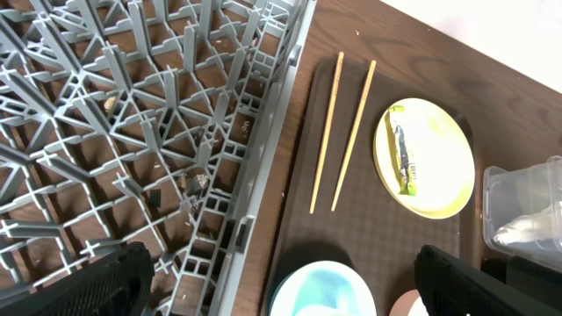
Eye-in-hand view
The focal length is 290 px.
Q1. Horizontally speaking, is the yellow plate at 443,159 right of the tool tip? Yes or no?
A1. yes

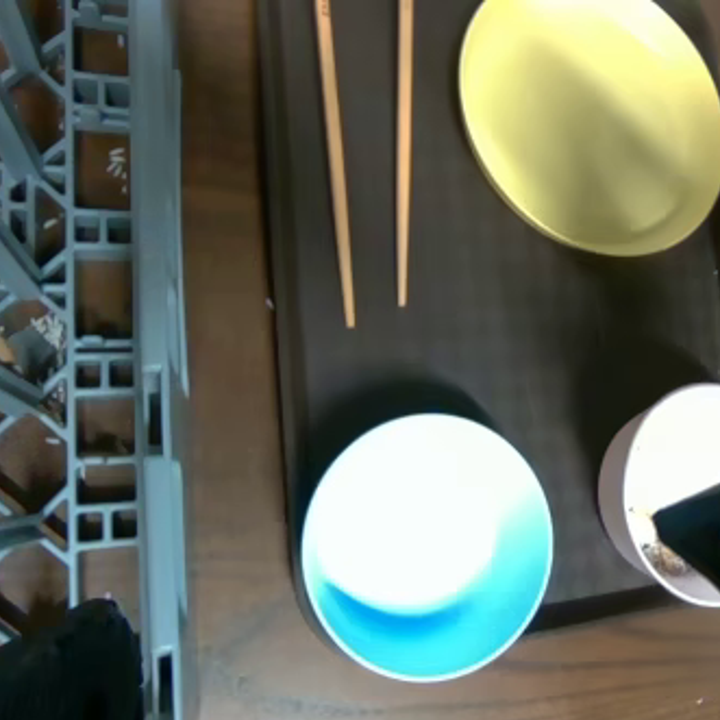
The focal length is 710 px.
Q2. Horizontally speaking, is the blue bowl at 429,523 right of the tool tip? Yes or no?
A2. no

